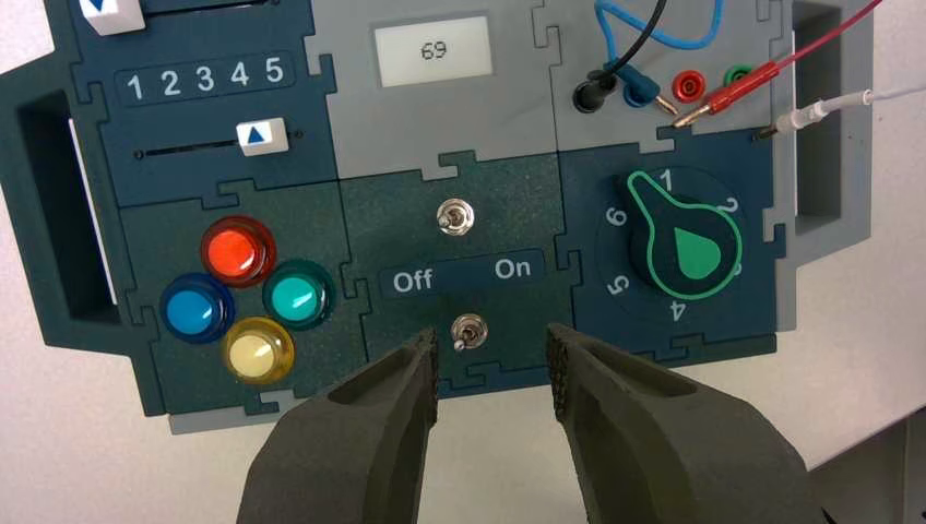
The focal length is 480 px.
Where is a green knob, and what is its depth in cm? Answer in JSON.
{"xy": [681, 246], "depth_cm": 20.3}
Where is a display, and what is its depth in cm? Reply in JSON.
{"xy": [435, 50], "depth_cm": 20.6}
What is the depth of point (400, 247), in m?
0.22
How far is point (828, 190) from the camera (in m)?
0.23
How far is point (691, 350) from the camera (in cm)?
23.3
